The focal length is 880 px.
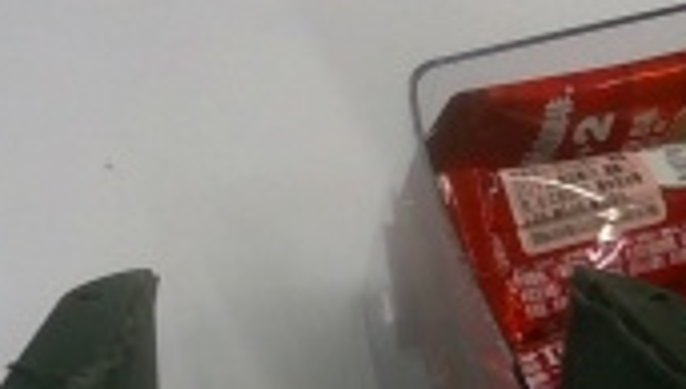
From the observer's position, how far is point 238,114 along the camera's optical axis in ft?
0.649

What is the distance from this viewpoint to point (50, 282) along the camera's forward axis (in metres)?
0.152

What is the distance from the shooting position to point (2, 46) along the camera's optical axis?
0.188 metres

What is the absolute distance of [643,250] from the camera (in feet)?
0.414

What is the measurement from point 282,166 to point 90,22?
0.058m

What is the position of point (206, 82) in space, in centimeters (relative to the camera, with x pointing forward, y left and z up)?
(20.1, 3.2, 2.5)

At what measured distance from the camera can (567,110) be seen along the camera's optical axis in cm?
13.0

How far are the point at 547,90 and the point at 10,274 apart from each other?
0.313 ft

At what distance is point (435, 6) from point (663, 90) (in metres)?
0.123

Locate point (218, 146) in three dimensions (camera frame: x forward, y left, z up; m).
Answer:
(0.189, 0.027, 0.010)

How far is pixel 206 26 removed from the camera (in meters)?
0.215

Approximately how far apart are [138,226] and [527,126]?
0.079m

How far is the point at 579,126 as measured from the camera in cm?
13.2

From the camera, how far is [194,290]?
0.162 meters

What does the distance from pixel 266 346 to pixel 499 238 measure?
0.201 feet

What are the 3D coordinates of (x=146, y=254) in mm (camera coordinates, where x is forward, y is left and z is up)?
(164, 38, -12)

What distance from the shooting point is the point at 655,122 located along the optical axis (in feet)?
0.456

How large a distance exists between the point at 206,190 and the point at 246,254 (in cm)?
1.7
